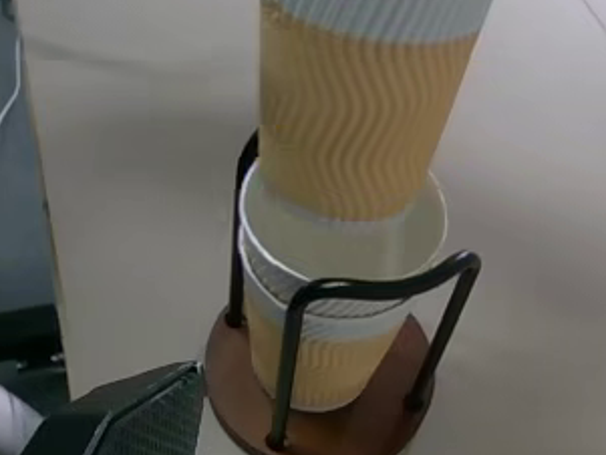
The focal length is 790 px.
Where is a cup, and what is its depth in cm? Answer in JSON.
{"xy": [371, 19], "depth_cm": 19.0}
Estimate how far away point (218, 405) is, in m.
0.337
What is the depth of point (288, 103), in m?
0.219
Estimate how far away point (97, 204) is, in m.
0.393
